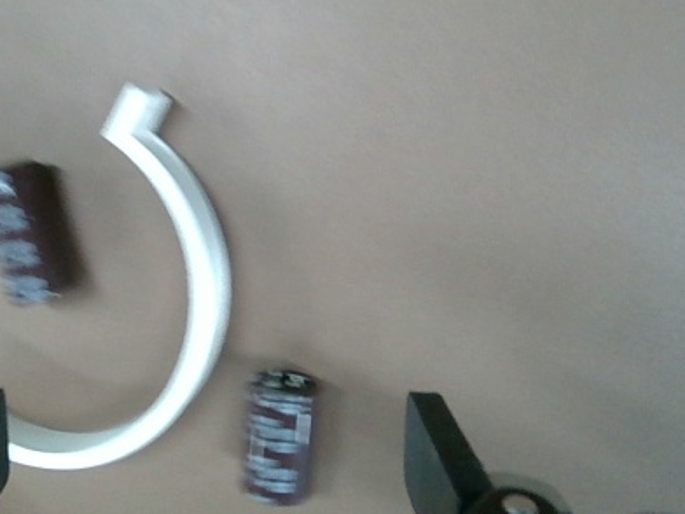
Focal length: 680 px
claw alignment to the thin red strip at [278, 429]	No thin red strip visible.
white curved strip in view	True.
